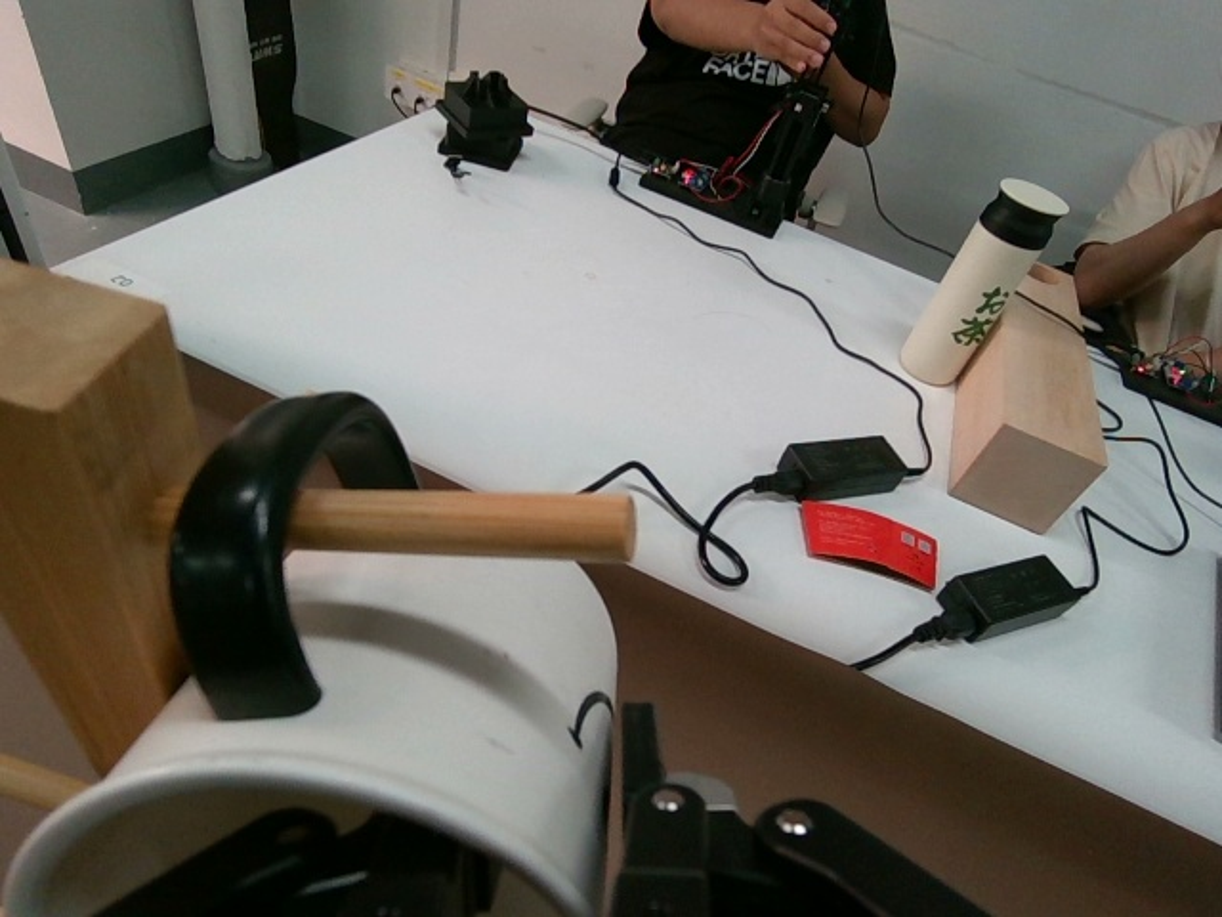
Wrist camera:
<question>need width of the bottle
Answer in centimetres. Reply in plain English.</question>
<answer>It's about 6.7 cm across.</answer>
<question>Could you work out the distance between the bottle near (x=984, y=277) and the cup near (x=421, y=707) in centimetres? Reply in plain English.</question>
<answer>About 77.3 cm apart.</answer>
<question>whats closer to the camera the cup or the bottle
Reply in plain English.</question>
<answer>That would be the cup.</answer>
